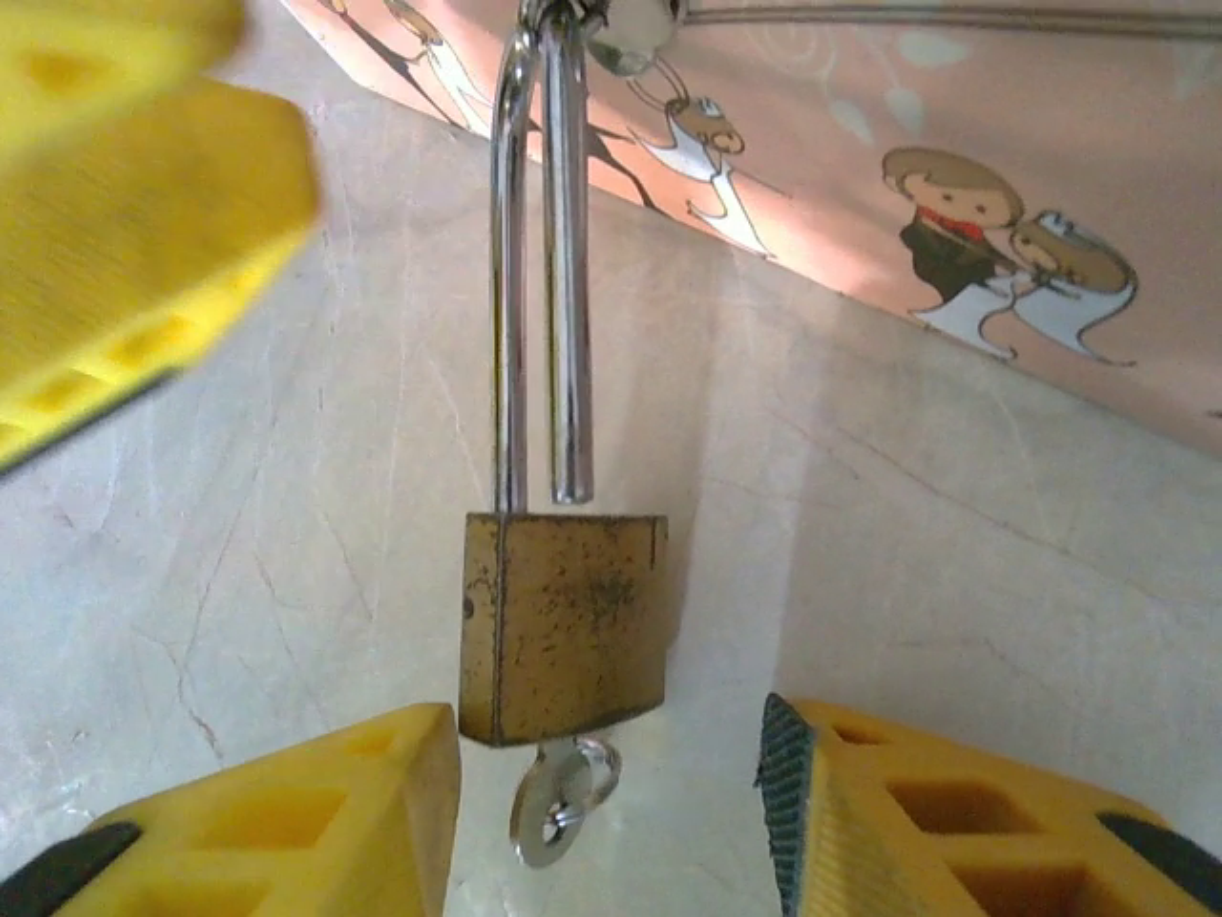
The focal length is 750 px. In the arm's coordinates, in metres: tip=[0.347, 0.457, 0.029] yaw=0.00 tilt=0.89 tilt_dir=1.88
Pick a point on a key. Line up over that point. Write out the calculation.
Key: at (558, 807)
Going straight down, the gripper lands at: (614, 744)
Offset right in the image ≈ -0.010 m
Offset up in the image ≈ -0.008 m
Image right, in the arm's axes = (cos(yaw), sin(yaw)) = (cos(0.00), sin(0.00)) = (1.000, 0.000)
Image up, in the arm's axes = (-sin(yaw), cos(yaw)) = (0.000, 1.000)
Move = offset right × image right + offset up × image up = -0.010 × (1.000, 0.000) + (-0.008) × (0.000, 1.000) = (-0.010, -0.008) m
Target = tip + move = (0.347, 0.457) + (-0.010, -0.008) = (0.337, 0.449) m
Length of the move = √((-0.010)² + (-0.008)²) = 0.013 m
Lined up to begin with (within 0.02 m)? 0.013 < 0.02, so yes
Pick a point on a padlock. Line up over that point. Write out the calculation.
Padlock: at (566, 621)
Going straight down, the gripper lands at: (614, 744)
Offset right in the image ≈ -0.001 m
Offset up in the image ≈ 0.013 m
Image right, in the arm's axes = (cos(yaw), sin(yaw)) = (cos(0.00), sin(0.00)) = (1.000, 0.000)
Image up, in the arm's axes = (-sin(yaw), cos(yaw)) = (0.000, 1.000)
Move = offset right × image right + offset up × image up = -0.001 × (1.000, 0.000) + 0.013 × (0.000, 1.000) = (-0.001, 0.013) m
Target = tip + move = (0.347, 0.457) + (-0.001, 0.013) = (0.346, 0.470) m
Length of the move = √((-0.001)² + 0.013²) = 0.013 m
Lined up to begin with (within 0.02 m)? 0.013 < 0.02, so yes
